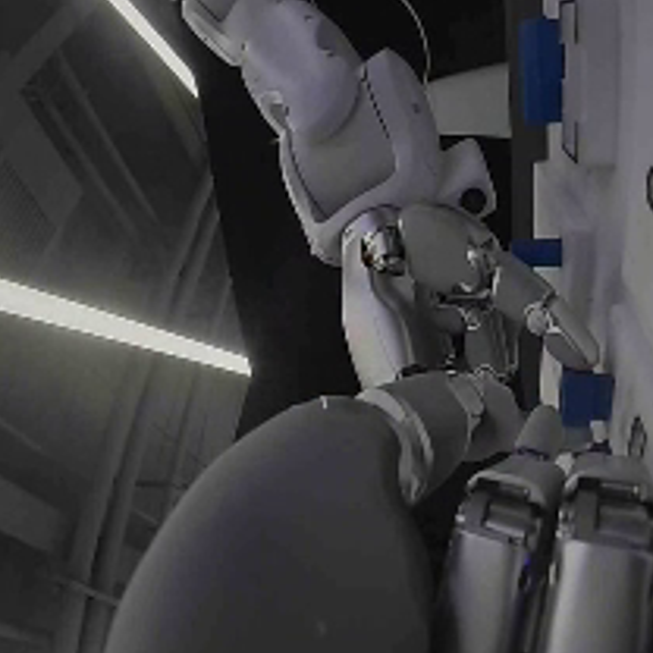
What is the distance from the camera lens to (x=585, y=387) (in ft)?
0.545

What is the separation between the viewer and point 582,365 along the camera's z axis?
168 mm

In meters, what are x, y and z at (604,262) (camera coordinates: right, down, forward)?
(0.124, -0.028, 0.169)

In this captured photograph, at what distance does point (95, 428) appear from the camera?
7.618 ft

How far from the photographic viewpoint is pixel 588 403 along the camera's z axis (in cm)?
16.5

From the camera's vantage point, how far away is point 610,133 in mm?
149

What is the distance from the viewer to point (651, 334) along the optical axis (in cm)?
11.4

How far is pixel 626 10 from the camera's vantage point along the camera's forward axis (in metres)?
0.110

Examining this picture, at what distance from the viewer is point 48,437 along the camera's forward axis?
2.071 metres

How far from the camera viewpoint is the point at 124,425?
228.8 centimetres
